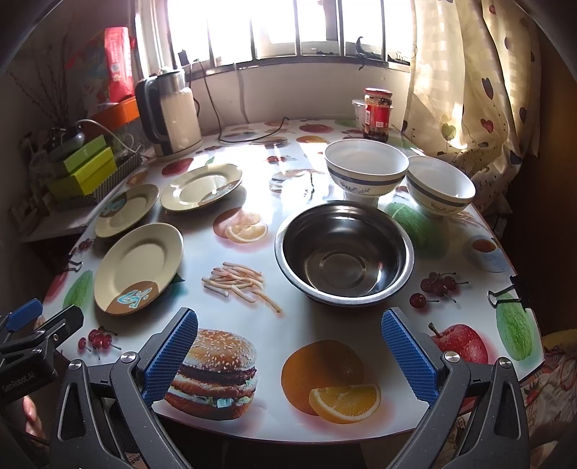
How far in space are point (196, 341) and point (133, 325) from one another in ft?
0.28

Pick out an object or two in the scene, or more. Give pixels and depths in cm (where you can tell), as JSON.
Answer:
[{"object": "red-lidded jar", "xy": [377, 114], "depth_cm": 41.0}, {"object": "steel bowl", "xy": [344, 253], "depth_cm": 22.9}, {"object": "curtain", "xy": [469, 90]}]

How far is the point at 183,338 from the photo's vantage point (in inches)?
3.50

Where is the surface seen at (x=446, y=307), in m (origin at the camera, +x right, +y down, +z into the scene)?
(0.157, 0.062, 0.173)

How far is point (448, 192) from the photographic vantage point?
0.26m

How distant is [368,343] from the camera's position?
164 millimetres

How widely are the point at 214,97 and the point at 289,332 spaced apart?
738 millimetres

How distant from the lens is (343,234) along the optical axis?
0.24m

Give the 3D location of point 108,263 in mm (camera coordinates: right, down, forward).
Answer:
(-255, 26, 237)

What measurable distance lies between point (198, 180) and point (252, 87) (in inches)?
17.46

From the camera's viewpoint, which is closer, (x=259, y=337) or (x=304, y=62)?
(x=259, y=337)

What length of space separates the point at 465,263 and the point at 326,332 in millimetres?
192

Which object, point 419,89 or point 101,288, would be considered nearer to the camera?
point 101,288

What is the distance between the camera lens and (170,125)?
43.3cm

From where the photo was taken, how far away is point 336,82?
550 mm

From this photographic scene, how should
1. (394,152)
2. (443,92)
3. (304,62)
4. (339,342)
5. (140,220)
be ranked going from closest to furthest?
(339,342) → (394,152) → (140,220) → (443,92) → (304,62)

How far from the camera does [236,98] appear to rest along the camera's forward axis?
1.961ft

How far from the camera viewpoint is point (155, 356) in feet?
0.22
